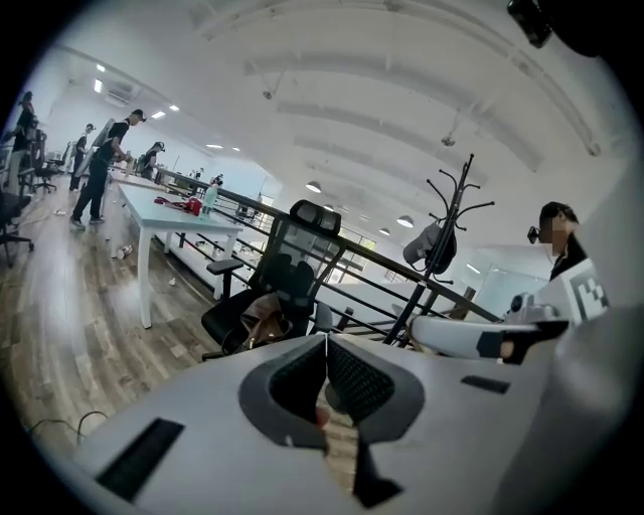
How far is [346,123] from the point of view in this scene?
106.00 inches

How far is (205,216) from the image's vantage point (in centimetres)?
90.0

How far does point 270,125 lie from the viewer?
2.996 meters

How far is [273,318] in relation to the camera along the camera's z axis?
2.315ft

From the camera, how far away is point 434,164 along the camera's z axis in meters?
2.598

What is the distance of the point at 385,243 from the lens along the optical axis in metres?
5.323

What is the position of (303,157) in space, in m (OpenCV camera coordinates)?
(-0.584, -3.233, 4.377)

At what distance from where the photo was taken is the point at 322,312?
71.7cm

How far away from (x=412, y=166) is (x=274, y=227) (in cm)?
377.0

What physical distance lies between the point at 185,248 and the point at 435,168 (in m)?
4.861

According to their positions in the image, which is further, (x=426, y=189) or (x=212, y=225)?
(x=426, y=189)

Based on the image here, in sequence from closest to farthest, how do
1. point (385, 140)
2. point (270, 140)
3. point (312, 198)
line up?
1. point (385, 140)
2. point (270, 140)
3. point (312, 198)

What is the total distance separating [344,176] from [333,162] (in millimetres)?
588

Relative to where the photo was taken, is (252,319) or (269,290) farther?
(269,290)

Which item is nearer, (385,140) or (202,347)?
(202,347)

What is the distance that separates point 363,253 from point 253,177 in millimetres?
5451

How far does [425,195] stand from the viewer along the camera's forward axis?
3565 millimetres

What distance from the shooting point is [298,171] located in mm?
4775

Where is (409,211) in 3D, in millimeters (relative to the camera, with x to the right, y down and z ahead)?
(2804, -1459, 4367)

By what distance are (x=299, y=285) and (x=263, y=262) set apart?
279 mm

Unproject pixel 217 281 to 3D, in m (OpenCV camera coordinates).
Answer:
(-0.951, 0.221, 1.230)

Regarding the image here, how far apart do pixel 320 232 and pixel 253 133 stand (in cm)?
378.8

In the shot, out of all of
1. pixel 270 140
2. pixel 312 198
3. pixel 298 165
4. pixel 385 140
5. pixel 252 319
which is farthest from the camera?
pixel 312 198
